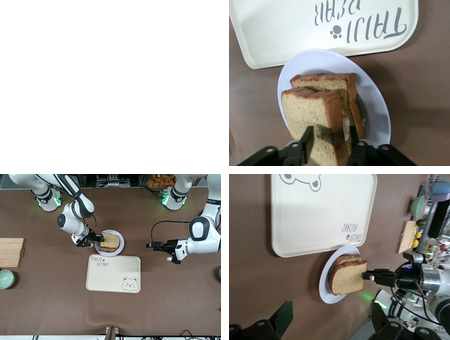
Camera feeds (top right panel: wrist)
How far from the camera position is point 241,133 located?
1.719 feet

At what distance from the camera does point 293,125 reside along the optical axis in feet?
0.644

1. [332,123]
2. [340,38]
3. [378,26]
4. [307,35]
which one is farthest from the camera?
[307,35]

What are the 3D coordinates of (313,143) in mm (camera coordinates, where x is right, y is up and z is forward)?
(-34, -78, 173)

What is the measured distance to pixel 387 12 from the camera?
0.160 m

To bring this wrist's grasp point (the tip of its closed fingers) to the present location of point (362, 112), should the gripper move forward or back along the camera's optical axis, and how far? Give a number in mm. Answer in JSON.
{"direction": "forward", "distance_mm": 25}

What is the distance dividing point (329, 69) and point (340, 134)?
0.090 m

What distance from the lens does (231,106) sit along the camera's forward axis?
0.497 m

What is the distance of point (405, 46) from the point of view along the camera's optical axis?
0.165m

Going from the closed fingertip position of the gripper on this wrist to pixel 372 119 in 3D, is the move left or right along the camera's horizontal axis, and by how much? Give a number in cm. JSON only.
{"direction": "right", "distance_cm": 5.4}

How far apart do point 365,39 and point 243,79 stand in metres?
0.386

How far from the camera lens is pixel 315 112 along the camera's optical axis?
0.152m

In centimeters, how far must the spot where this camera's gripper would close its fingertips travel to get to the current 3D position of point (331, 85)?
5.9

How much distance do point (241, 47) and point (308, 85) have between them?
249mm

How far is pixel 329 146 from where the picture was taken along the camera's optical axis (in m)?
0.157

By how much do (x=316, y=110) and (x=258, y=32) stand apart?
0.255 m

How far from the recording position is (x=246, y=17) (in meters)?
0.299

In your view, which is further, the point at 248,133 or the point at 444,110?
the point at 248,133

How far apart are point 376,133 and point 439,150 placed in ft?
0.282

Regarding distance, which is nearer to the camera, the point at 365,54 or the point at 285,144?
the point at 365,54

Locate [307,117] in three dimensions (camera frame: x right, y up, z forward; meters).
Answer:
(-0.040, -0.041, 0.164)

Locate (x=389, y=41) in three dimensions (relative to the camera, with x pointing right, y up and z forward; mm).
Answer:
(63, 53, 169)

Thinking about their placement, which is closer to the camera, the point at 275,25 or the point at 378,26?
the point at 378,26

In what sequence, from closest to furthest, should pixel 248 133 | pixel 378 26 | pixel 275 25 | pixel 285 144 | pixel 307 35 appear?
pixel 378 26 < pixel 307 35 < pixel 275 25 < pixel 285 144 < pixel 248 133

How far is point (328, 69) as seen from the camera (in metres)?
0.196

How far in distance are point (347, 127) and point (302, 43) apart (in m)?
0.164

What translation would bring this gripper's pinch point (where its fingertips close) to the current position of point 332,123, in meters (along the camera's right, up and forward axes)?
(0.002, 0.017, -0.020)
